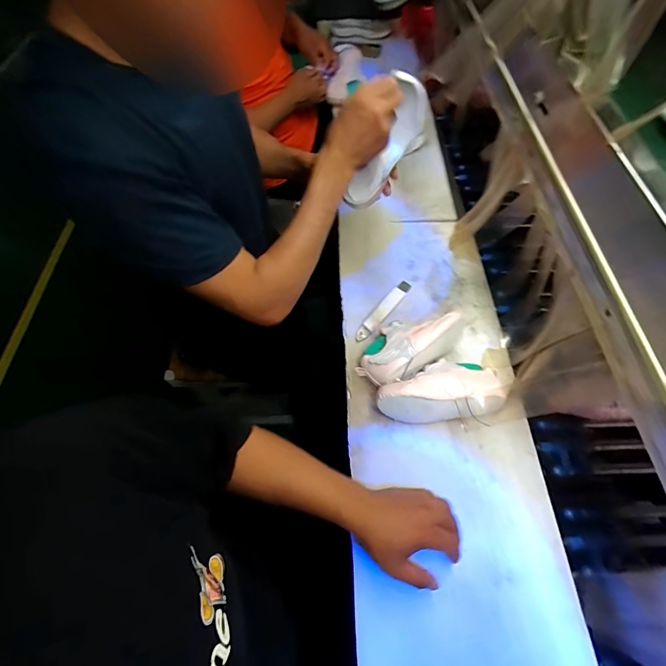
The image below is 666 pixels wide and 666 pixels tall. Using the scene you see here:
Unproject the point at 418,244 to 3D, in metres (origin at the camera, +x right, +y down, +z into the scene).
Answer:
(0.188, -0.195, 0.771)

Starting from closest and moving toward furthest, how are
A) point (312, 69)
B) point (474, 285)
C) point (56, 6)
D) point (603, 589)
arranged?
point (56, 6)
point (603, 589)
point (474, 285)
point (312, 69)

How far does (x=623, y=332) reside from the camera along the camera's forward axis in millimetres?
407

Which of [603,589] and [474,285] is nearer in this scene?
[603,589]

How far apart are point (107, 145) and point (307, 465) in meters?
0.436

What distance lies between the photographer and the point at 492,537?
50.0 centimetres

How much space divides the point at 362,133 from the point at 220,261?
0.263m

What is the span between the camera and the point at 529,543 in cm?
49.0

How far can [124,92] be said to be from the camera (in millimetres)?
384

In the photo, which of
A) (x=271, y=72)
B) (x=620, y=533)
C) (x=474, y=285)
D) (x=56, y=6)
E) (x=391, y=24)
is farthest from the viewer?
(x=391, y=24)

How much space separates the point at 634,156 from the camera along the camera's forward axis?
17.27 inches

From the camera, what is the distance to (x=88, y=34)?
37.1 centimetres

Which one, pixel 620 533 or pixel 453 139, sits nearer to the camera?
pixel 620 533

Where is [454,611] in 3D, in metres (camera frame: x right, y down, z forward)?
(0.164, 0.376, 0.474)

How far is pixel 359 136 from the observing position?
487 mm

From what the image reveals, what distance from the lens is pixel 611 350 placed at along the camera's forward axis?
42.1cm

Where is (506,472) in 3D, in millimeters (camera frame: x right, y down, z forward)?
(265, 213, 538)

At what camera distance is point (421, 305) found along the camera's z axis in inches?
27.60

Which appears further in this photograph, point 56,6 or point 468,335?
point 468,335

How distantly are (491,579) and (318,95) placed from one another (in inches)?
47.48

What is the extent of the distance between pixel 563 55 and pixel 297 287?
54.3 centimetres

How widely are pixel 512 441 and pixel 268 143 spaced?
71.3 centimetres

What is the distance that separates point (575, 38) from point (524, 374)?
51.0cm
